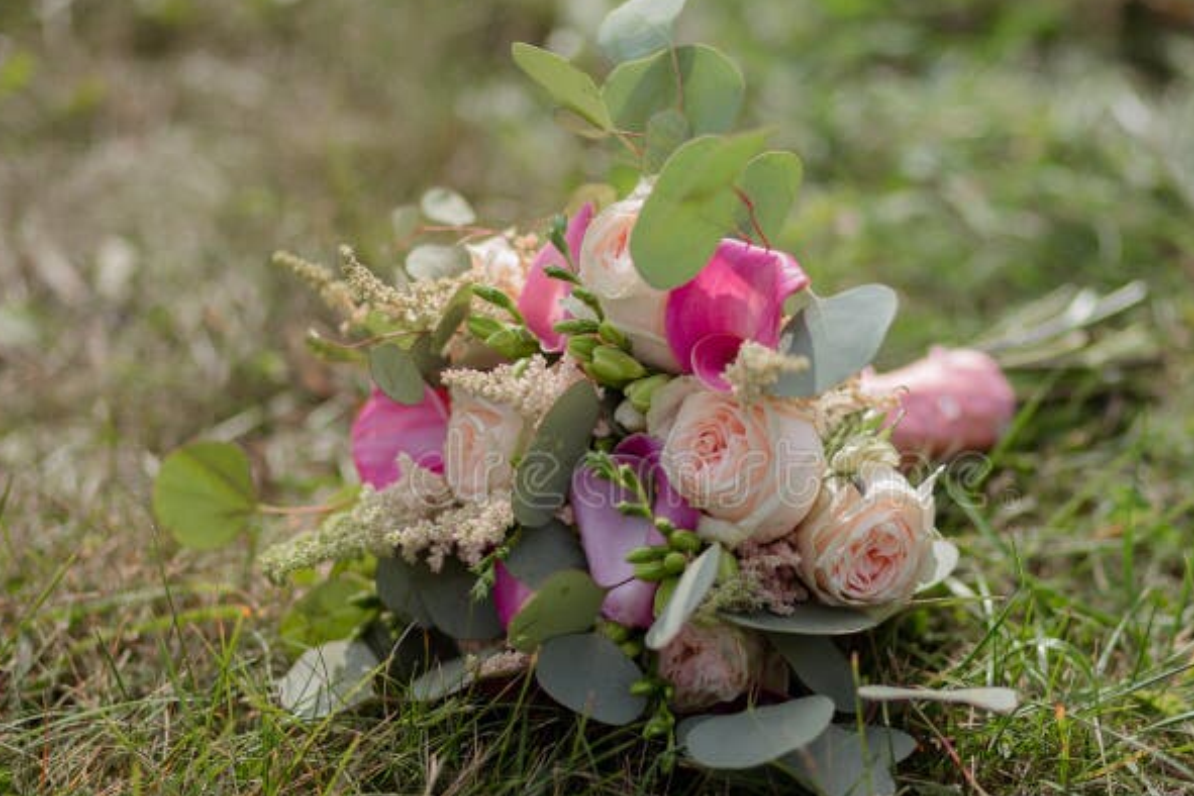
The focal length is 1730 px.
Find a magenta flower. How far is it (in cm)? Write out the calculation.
Position in the image: (625, 528)
Edge pixels: (619, 621), (629, 437)
Span in the image = √((629 - 619)² + (621 - 437)²) = 184 px
Physical span ≈ 6.5 cm
Depth = focal length × physical span / span in the image = 1730 × 6.5 / 184 = 61.1 cm
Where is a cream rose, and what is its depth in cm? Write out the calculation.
Position in the image: (625, 283)
Edge pixels: (601, 211), (655, 366)
Span in the image = √((655 - 601)² + (366 - 211)²) = 164 px
Physical span ≈ 5.6 cm
Depth = focal length × physical span / span in the image = 1730 × 5.6 / 164 = 59.1 cm
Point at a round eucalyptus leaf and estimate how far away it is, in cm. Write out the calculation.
Position in the image: (946, 695)
Edge pixels: (857, 691), (1017, 700)
Span in the image = √((1017 - 857)² + (700 - 691)²) = 160 px
Physical span ≈ 5.4 cm
Depth = focal length × physical span / span in the image = 1730 × 5.4 / 160 = 58.4 cm
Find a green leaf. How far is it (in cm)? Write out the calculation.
Position in the image: (815, 619)
Edge pixels: (722, 617), (900, 609)
Span in the image = √((900 - 722)² + (617 - 609)²) = 178 px
Physical span ≈ 6.3 cm
Depth = focal length × physical span / span in the image = 1730 × 6.3 / 178 = 61.2 cm
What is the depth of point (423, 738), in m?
0.628
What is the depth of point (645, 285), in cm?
58.6
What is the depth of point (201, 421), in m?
0.907
